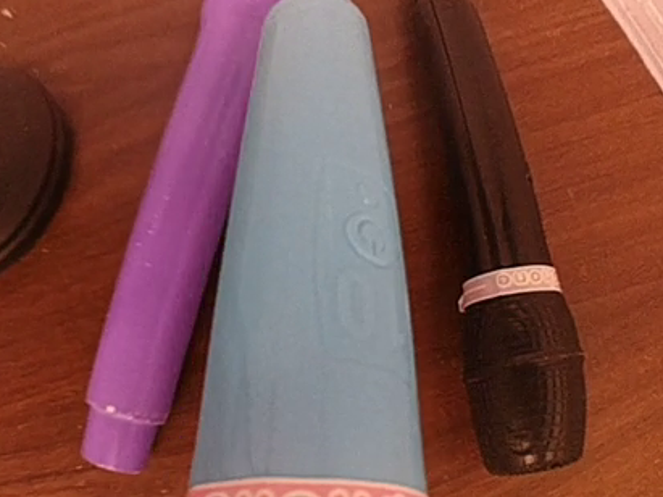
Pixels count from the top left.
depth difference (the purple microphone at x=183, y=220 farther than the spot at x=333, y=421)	0.118 metres.
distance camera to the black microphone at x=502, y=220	0.195 metres.
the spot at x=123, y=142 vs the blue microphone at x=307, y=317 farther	The spot at x=123, y=142.
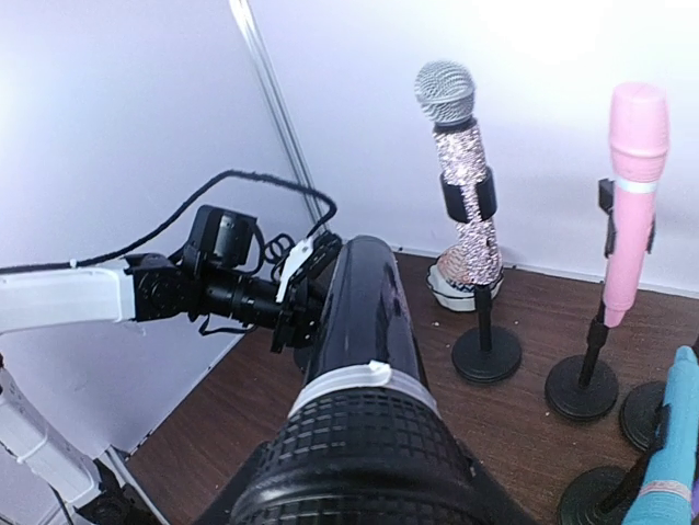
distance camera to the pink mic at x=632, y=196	0.204 metres.
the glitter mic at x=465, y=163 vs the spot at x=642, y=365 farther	The spot at x=642, y=365.
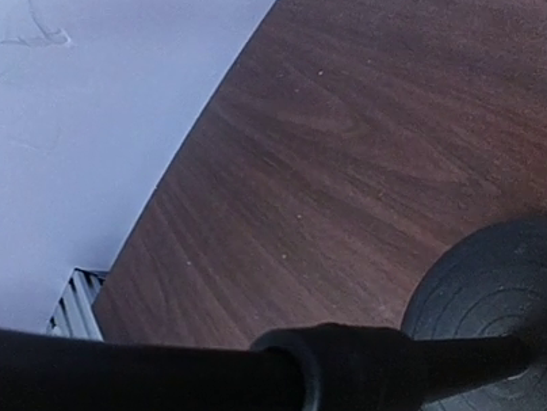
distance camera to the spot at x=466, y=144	0.224 metres.
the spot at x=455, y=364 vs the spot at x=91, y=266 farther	The spot at x=91, y=266.
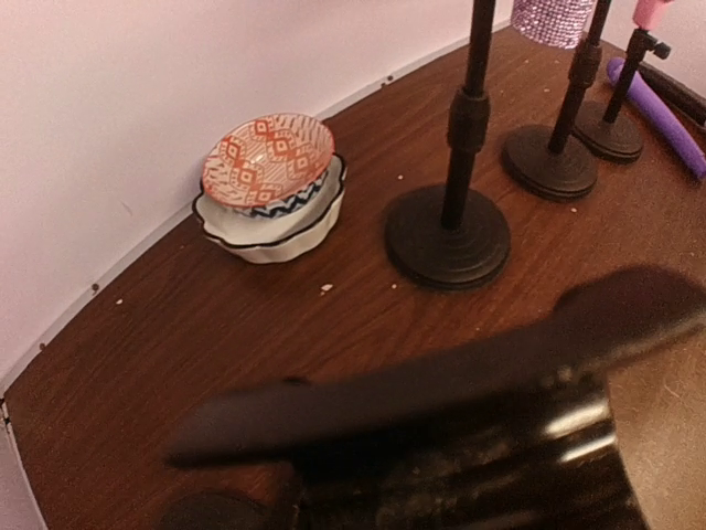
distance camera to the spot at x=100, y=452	0.243 metres.
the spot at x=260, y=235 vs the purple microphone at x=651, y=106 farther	The purple microphone at x=651, y=106.
